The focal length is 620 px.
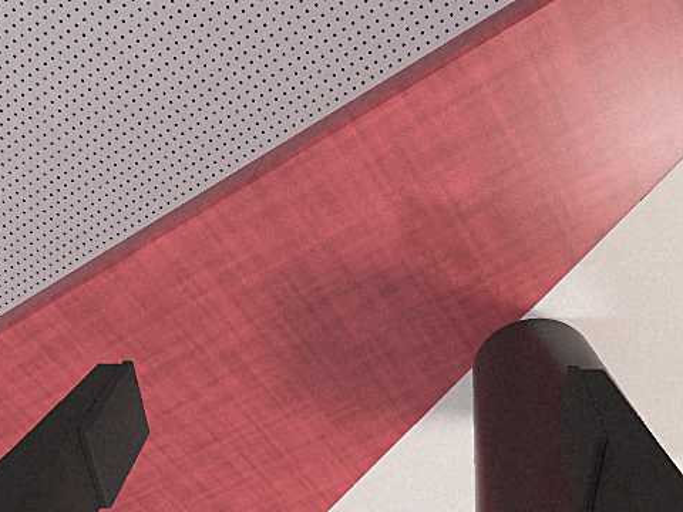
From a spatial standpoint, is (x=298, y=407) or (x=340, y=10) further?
(x=340, y=10)

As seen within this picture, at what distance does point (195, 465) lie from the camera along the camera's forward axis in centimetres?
26.9

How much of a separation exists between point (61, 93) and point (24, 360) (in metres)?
0.70

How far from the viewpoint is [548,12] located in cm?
17.8

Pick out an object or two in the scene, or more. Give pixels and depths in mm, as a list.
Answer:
- cup (524, 416): 176 mm

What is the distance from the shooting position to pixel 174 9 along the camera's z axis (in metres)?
0.79

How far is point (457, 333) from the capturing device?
0.753 ft

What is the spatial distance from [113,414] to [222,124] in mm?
781

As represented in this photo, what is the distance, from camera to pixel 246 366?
0.24 meters

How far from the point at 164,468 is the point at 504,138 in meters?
0.20

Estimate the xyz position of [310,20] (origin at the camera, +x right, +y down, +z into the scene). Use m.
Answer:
(-0.038, -0.298, 0.783)

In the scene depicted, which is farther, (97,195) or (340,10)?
(97,195)

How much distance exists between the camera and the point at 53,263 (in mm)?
973

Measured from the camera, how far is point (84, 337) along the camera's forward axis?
24.4 centimetres

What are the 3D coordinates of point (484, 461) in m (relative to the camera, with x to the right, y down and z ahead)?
(0.042, 0.060, 0.178)

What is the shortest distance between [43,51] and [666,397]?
851 millimetres

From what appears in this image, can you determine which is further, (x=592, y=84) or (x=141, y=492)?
(x=141, y=492)

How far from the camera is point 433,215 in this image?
209mm
